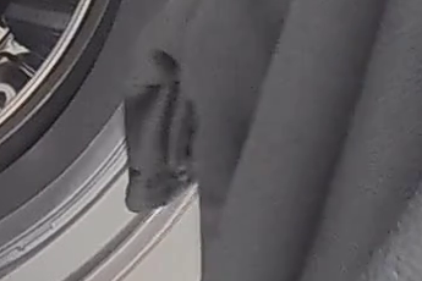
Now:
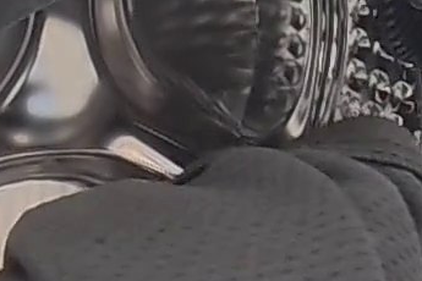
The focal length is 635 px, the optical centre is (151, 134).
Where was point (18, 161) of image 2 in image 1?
out of view
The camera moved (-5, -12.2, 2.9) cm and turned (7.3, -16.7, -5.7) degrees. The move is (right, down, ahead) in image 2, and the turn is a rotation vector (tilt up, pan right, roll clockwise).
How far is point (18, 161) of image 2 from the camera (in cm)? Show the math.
Match in image 1: out of view, so can't triangulate
Depth ≈ 46.4 cm
